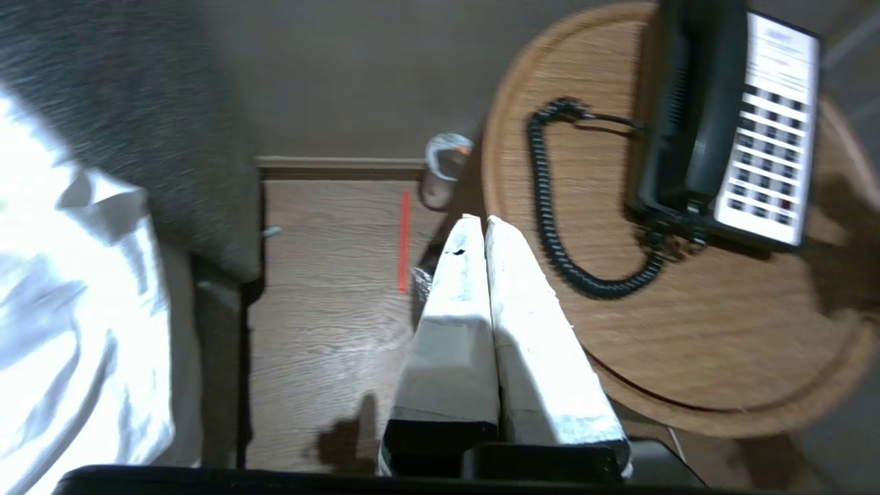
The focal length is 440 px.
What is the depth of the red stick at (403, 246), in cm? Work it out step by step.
Physical size ~ 23.6 cm
Edge pixels: (402, 292), (406, 190)
Apparent size = sqrt((406 - 402)**2 + (292 - 190)**2) = 102 px
Depth = focal length * physical size / apparent size = 440 * 23.6 / 102 = 101.8 cm
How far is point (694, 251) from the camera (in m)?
0.39
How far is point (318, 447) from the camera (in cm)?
84.0
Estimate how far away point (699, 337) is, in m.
0.37
